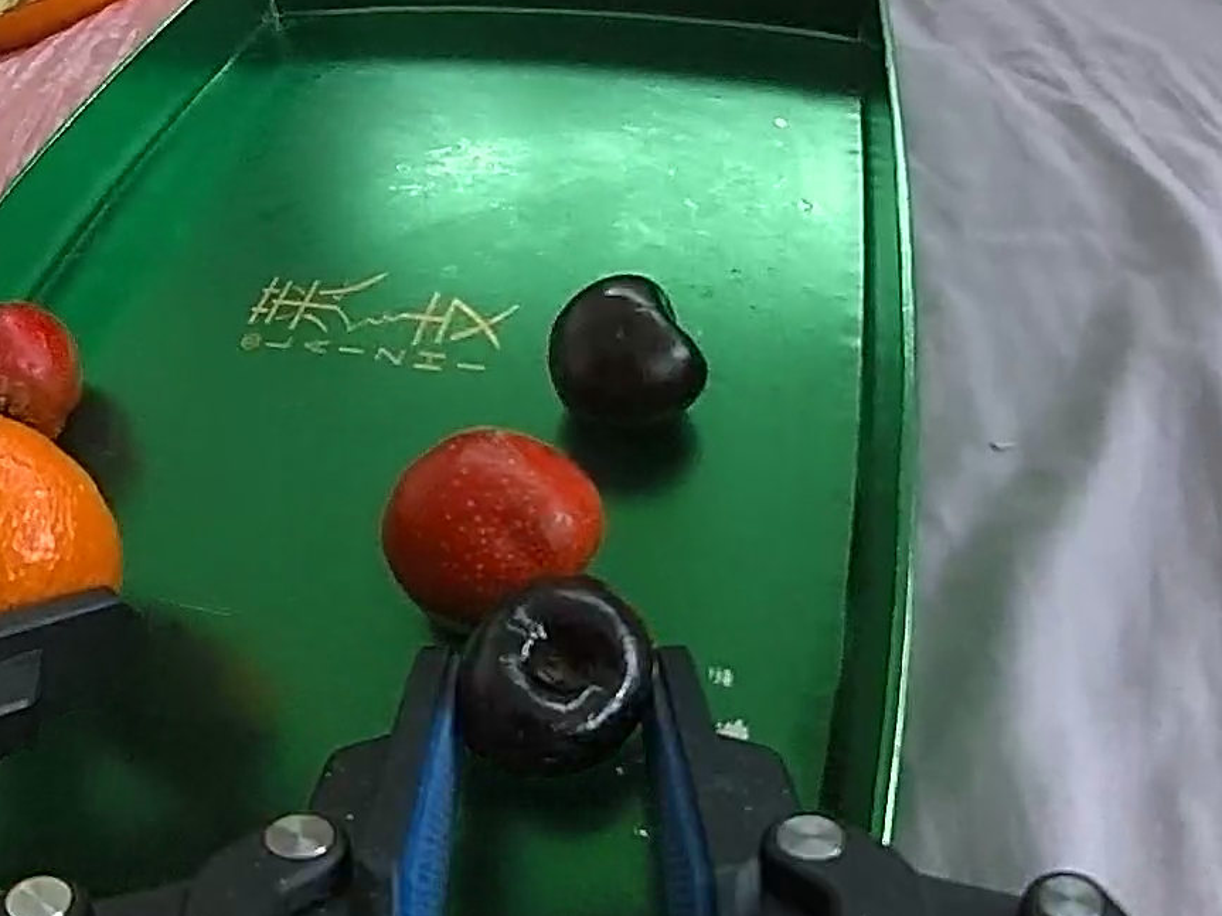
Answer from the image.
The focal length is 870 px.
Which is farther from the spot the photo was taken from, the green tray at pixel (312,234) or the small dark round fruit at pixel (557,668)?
The green tray.
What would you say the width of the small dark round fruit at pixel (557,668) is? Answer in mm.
About 24 millimetres.
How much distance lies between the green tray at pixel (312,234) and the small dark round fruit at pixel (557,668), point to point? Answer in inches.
About 5.7 inches.
